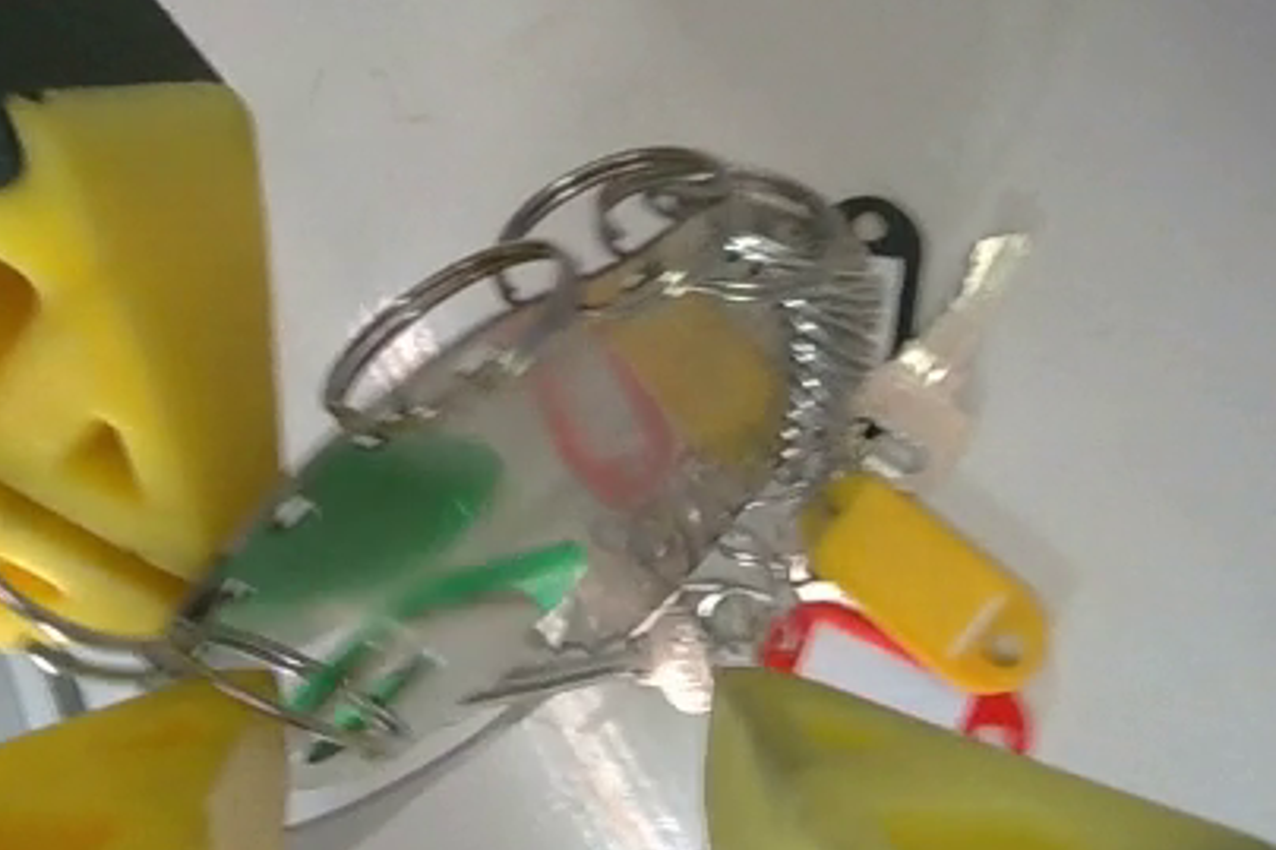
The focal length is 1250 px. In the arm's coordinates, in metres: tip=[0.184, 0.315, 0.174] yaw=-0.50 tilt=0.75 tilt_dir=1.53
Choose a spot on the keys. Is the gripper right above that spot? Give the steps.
Keys: at (914, 567)
Going straight down, the gripper lands at: (554, 709)
Error right in the picture ≈ 0.019 m
Error up in the picture ≈ 0.009 m
Picture right, in the arm's axes = (cos(yaw), sin(yaw)) = (cos(-0.50), sin(-0.50)) = (0.878, -0.479)
Picture up, in the arm's axes = (-sin(yaw), cos(yaw)) = (0.479, 0.878)
Move = error right × picture right + error up × picture up = 0.019 × (0.878, -0.479) + 0.009 × (0.479, 0.878) = (0.021, -0.001) m
Target = tip + move = (0.184, 0.315) + (0.021, -0.001) = (0.205, 0.314) m
Length of the move = √(0.021² + (-0.001)²) = 0.021 m
Lined up (within 0.02 m)? 0.021 ≥ 0.02, so no
